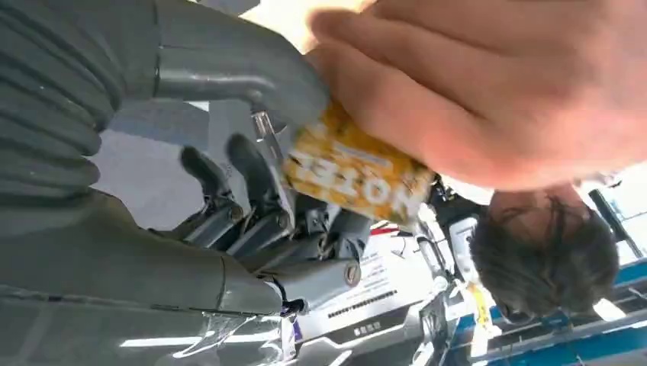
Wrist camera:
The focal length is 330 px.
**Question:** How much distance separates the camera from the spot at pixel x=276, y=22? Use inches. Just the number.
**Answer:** 19.5

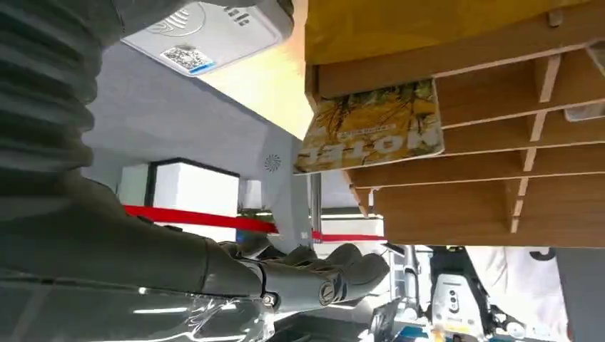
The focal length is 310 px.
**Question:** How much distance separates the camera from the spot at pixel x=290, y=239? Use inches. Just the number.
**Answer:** 56.0

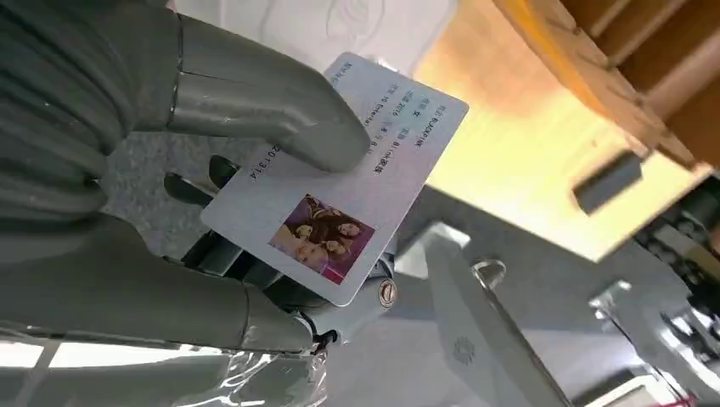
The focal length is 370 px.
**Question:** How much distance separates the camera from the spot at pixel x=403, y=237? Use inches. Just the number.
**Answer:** 61.8

